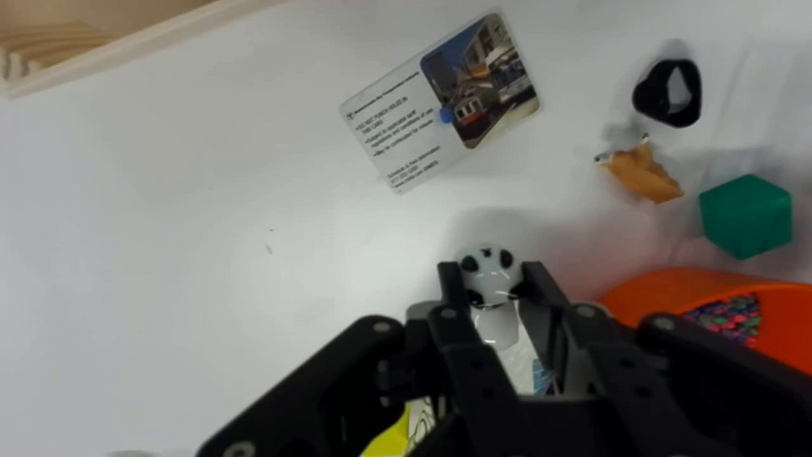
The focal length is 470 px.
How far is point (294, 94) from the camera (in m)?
0.215
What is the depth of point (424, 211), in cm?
24.8
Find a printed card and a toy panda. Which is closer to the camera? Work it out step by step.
Printed card: at (444, 102), depth ≈ 22.1 cm
Toy panda: at (491, 280), depth ≈ 15.9 cm
Comparison: 15.9 < 22.1
Closer: toy panda
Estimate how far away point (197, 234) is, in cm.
24.5
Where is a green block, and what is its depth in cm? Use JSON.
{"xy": [747, 216], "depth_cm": 23.1}
